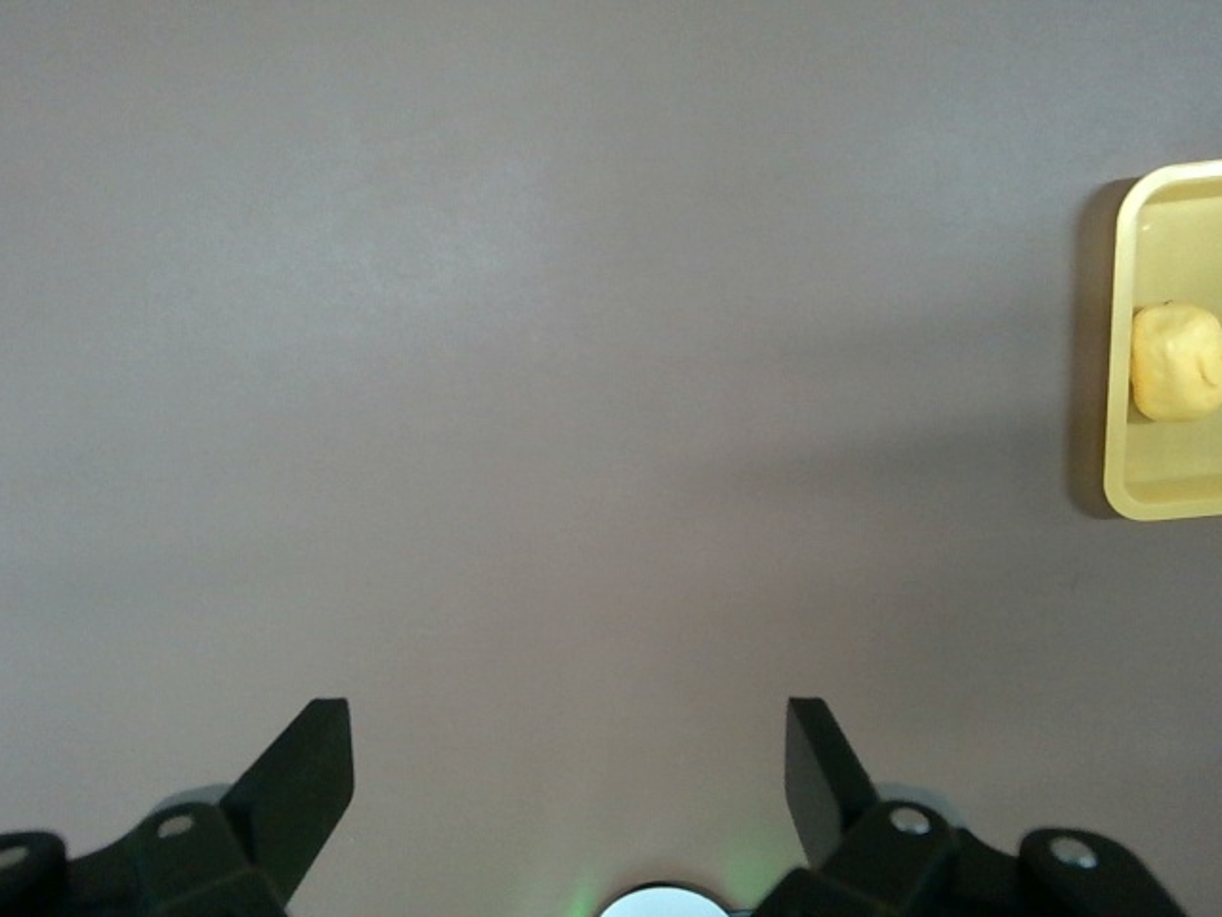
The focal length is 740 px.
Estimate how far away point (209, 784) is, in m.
0.676
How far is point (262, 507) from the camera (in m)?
0.622
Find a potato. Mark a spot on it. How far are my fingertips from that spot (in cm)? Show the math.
Where the fingertips would meet: at (570, 746), depth: about 16.4 cm
Potato: at (1179, 362), depth: about 52.3 cm
Forward = object depth - fingertip depth = 52.3 - 16.4 = 35.9 cm
Right of the fingertips: about 41.1 cm
Down from the fingertips: about -13.7 cm
Total distance = sqrt(forward^2 + right^2 + down^2) = sqrt(35.9^2 + 41.1^2 + (-13.7)^2) = 56.3 cm
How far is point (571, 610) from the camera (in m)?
0.624
